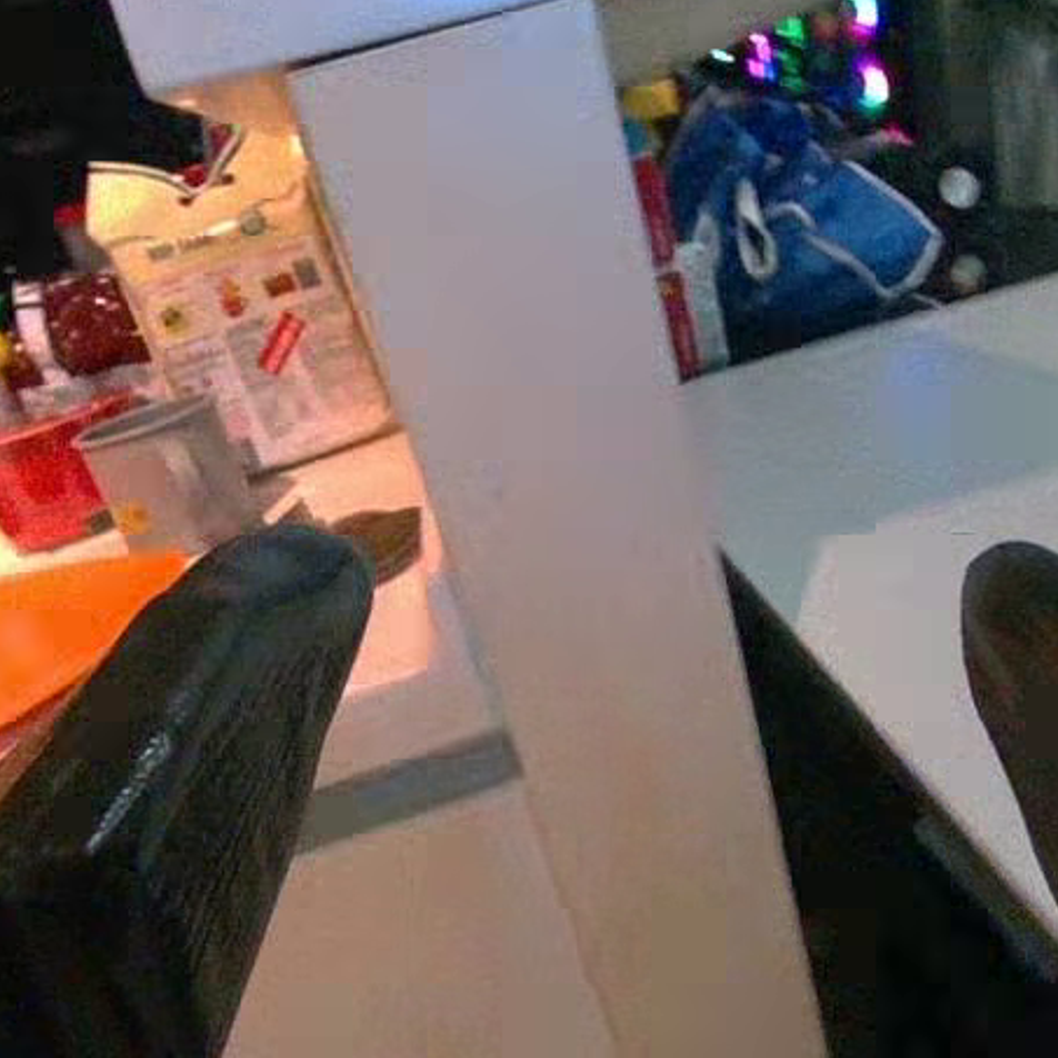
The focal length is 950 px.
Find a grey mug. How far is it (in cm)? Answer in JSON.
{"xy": [183, 472], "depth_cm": 52.0}
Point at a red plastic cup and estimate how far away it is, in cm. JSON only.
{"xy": [29, 463], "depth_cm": 60.9}
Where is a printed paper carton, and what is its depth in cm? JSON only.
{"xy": [241, 309], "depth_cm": 61.8}
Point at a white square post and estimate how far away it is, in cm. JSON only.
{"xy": [531, 521], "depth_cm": 32.7}
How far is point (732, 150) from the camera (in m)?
0.927
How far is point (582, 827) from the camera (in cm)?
37.2
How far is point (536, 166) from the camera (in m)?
0.290
